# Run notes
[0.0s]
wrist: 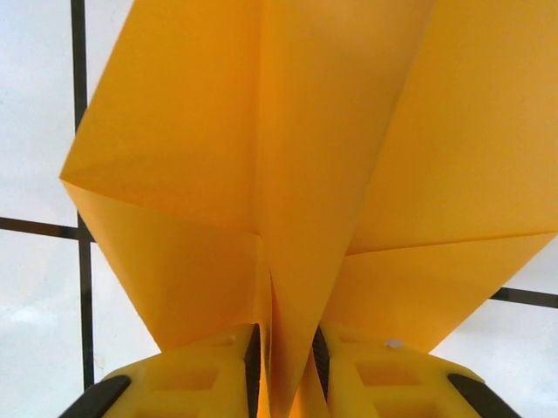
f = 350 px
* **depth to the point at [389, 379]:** 7.1 cm
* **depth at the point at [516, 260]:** 9.2 cm
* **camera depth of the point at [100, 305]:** 11.0 cm
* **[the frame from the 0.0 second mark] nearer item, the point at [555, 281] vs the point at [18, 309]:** the point at [555, 281]
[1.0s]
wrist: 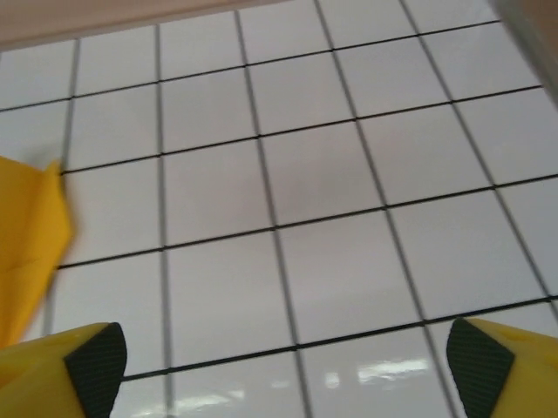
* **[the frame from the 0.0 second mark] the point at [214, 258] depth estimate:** 8.7 cm
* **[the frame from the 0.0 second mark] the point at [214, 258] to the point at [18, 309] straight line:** 7.9 cm
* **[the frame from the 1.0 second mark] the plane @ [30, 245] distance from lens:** 30.8 cm
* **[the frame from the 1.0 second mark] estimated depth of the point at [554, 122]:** 33.1 cm
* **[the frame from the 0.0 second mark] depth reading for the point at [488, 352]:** 9.9 cm
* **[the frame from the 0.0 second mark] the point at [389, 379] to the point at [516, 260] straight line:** 5.1 cm
